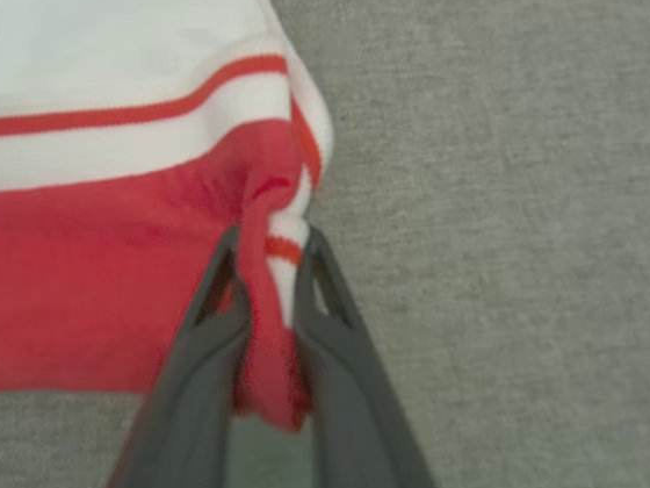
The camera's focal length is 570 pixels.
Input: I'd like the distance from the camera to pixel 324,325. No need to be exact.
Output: 80 millimetres
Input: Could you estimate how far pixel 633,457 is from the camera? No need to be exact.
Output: 113 millimetres
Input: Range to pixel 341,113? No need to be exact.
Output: 127 millimetres
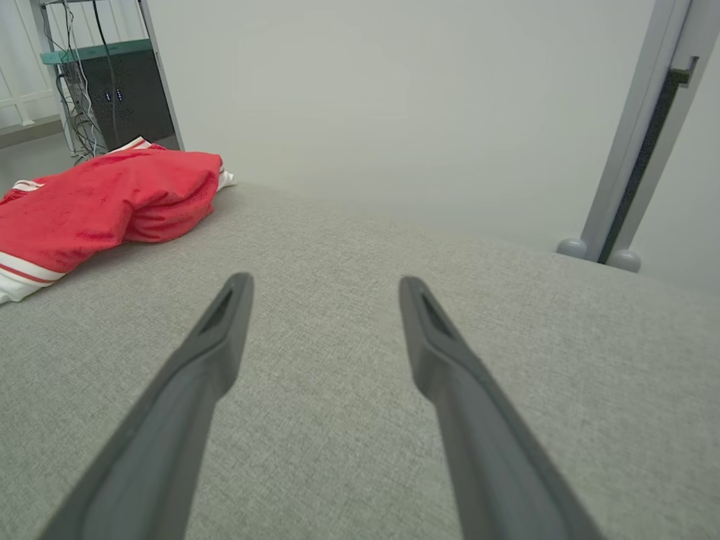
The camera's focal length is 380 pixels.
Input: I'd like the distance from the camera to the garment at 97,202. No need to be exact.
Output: 314 millimetres
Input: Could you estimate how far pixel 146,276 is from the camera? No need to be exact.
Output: 308 millimetres
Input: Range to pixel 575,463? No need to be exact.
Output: 179 millimetres
